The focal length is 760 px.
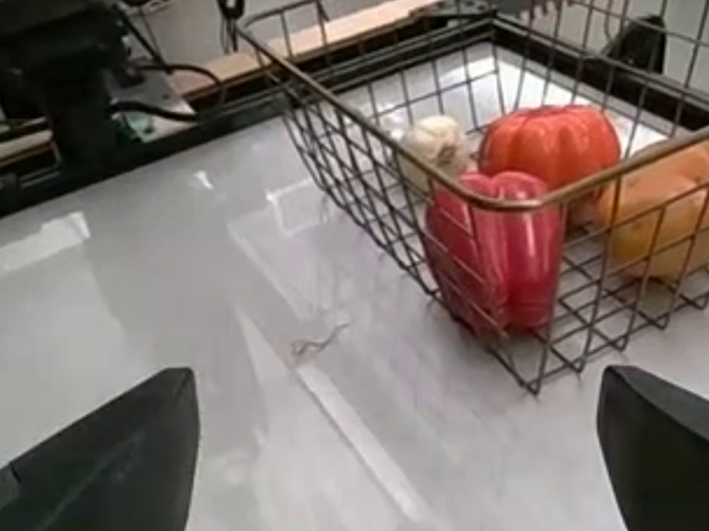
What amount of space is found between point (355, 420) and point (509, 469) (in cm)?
7.9

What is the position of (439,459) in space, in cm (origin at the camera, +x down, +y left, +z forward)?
(9.0, -3.9, 34.9)

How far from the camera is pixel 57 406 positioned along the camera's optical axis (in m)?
0.42

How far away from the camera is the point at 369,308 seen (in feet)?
1.46

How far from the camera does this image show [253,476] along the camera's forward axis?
357 millimetres

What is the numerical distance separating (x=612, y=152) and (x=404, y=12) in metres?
0.42

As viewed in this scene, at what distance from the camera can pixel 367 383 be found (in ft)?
1.30

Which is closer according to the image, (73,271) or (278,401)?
(278,401)

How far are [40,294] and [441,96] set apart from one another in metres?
0.36

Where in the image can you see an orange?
[670,208]

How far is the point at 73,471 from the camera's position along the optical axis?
72mm

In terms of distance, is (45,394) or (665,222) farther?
(45,394)

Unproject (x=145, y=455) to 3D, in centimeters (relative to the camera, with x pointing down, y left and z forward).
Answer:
(2.1, 2.3, 8.3)

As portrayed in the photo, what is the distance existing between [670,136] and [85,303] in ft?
1.39

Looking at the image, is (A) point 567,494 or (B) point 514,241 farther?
(B) point 514,241

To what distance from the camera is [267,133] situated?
0.66 meters

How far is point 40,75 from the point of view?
549 mm

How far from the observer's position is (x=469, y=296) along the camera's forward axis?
38.4cm
